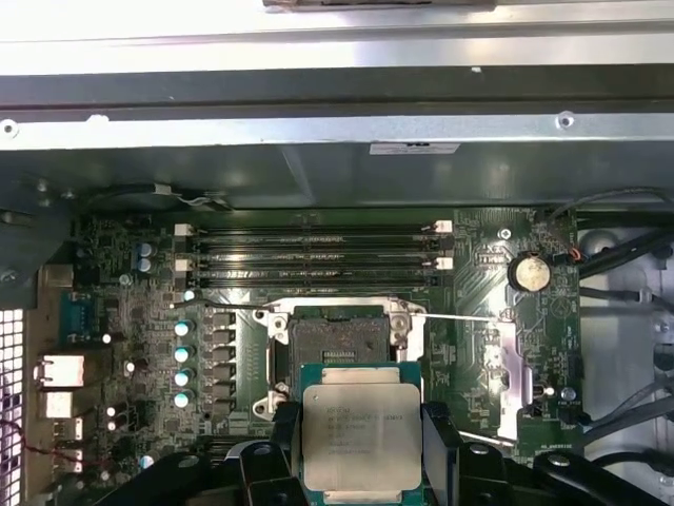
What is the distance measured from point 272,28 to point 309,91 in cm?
21.0

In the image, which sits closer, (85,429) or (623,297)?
(85,429)

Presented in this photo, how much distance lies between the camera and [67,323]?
0.791 ft

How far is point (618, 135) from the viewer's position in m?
0.101

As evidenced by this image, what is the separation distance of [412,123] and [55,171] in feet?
0.480

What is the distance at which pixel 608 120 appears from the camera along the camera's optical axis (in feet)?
0.331

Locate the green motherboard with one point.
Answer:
(127,317)

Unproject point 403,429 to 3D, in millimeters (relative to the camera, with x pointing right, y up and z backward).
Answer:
(25, -62, -150)

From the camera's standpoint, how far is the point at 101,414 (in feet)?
0.800

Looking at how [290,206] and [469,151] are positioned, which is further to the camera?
[290,206]

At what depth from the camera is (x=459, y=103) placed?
4.00 inches

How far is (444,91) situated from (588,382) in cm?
23.4

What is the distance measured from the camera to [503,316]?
0.808 ft

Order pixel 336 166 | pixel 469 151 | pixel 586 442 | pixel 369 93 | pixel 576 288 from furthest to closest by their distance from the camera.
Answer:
1. pixel 576 288
2. pixel 586 442
3. pixel 336 166
4. pixel 469 151
5. pixel 369 93

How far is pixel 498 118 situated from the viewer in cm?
10.2

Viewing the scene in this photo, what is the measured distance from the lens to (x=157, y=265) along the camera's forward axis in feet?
0.824

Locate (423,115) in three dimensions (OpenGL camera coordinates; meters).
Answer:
(0.022, 0.035, -0.102)
